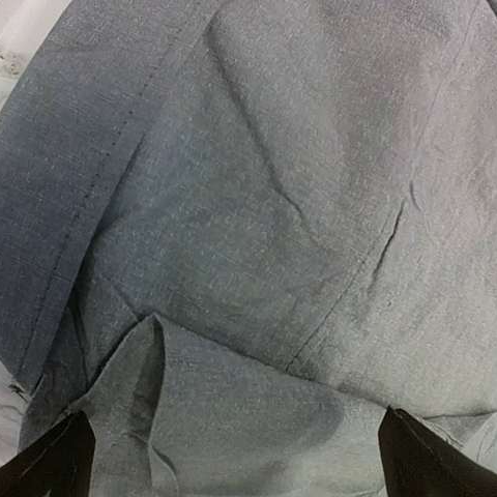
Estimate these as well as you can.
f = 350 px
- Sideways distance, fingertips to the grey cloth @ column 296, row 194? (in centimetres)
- right 1.8 cm
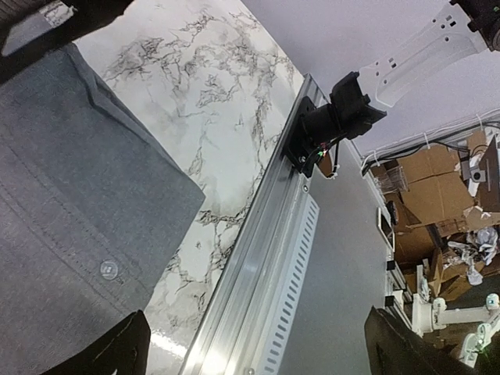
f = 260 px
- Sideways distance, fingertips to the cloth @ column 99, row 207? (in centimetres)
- left 11.9 cm
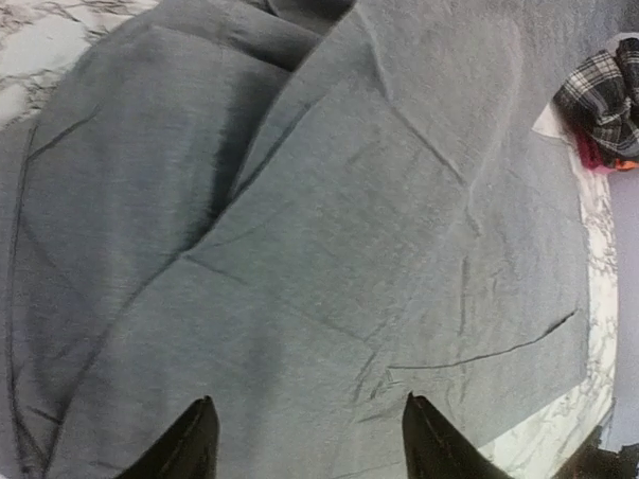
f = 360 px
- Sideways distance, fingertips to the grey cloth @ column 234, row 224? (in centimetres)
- left 3.5 cm
